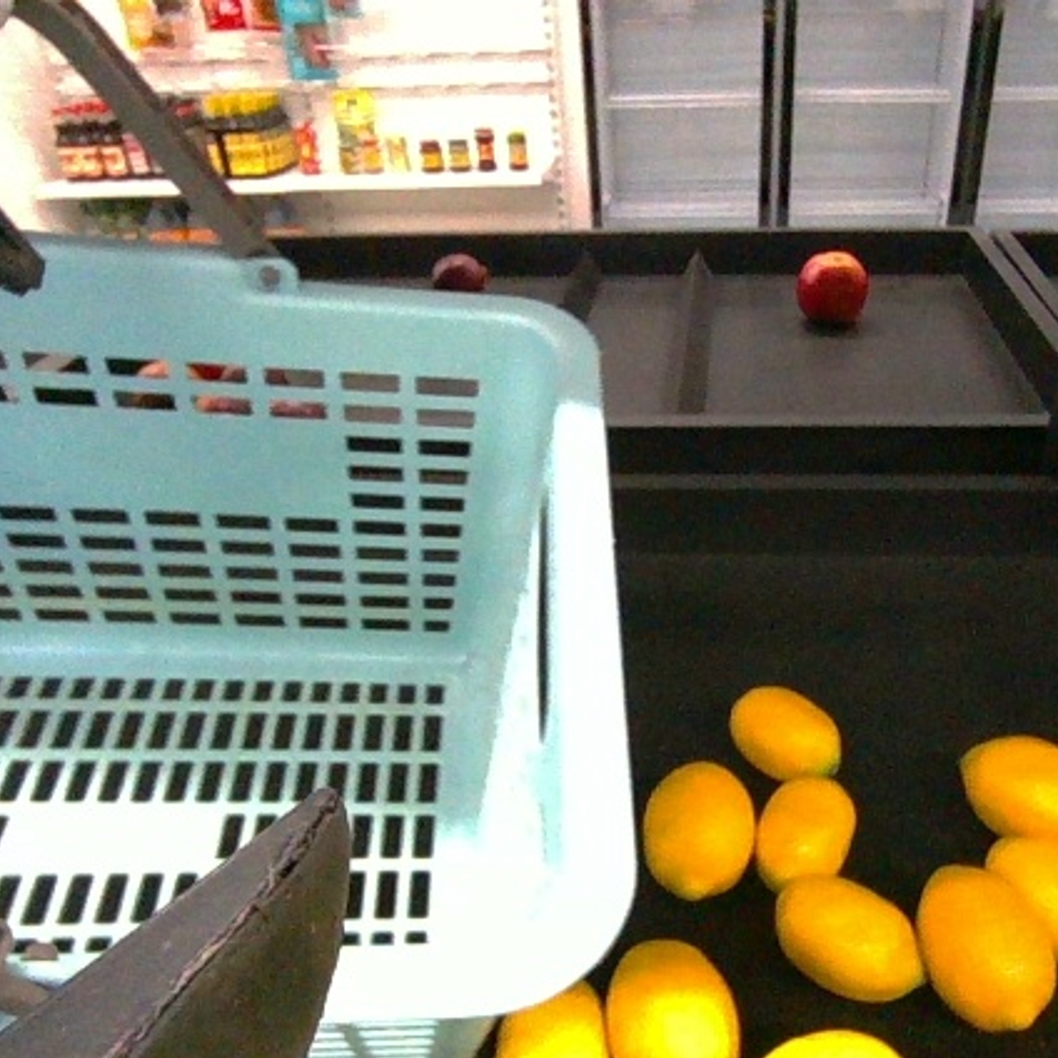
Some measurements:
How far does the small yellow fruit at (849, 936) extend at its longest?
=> Approximately 79 mm.
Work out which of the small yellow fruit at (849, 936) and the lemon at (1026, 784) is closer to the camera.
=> The small yellow fruit.
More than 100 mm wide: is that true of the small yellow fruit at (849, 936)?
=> Nope.
